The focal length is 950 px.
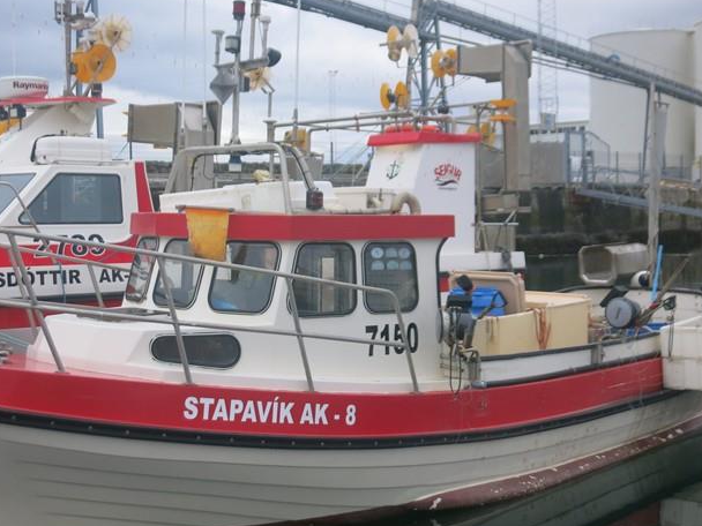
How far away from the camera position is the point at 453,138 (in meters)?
13.3

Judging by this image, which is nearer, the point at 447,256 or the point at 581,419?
the point at 581,419

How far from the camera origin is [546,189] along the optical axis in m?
32.7

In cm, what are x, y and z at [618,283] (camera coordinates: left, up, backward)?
(-350, -27, -1248)

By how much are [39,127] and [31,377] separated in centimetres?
597

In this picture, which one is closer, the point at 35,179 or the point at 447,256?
the point at 35,179

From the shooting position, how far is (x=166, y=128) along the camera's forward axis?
12991 millimetres

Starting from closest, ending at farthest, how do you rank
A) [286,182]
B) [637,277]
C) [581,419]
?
[286,182], [581,419], [637,277]

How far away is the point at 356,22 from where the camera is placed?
31189mm

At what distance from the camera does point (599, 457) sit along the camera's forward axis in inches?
358

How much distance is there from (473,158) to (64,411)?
29.0 feet

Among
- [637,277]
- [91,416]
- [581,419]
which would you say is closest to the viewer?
[91,416]

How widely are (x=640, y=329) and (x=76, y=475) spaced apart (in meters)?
6.03

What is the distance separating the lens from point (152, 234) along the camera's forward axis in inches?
290

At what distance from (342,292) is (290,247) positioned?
540mm

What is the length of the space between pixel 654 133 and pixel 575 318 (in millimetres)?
3184

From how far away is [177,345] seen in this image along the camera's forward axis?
21.4ft

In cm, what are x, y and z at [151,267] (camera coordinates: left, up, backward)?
(156, -3, -737)

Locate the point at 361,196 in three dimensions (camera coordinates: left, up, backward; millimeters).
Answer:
(-96, 587, -8382)

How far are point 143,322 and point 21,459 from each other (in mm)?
1297

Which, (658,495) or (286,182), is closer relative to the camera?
(286,182)

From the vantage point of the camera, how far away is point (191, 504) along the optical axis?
21.2 feet

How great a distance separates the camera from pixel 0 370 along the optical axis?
5.87m
